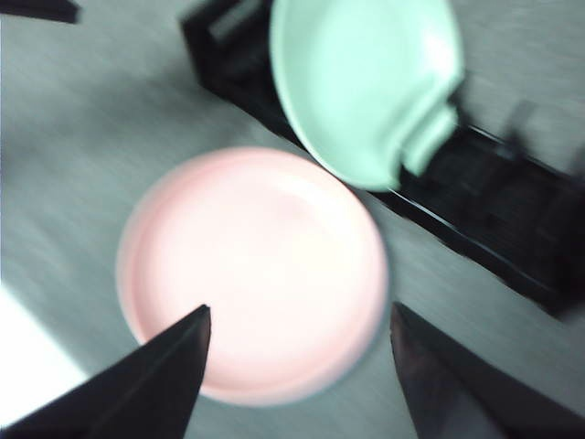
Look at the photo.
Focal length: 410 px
please estimate depth for the green plate at column 366, row 83
Answer: About 36.0 cm
Give the depth of the pink plate at column 256, row 274 relative to the camera.
Answer: About 34.7 cm
Estimate, in the real 3D scene, the distance from the pink plate at column 256, row 274 to the green plate at column 366, row 83.
Answer: About 19.1 cm
Quick one: depth of the point at column 76, row 270?
Answer: About 36.2 cm
What's nearer the camera in this picture, the point at column 449, row 404 or the point at column 282, row 230?
Answer: The point at column 449, row 404
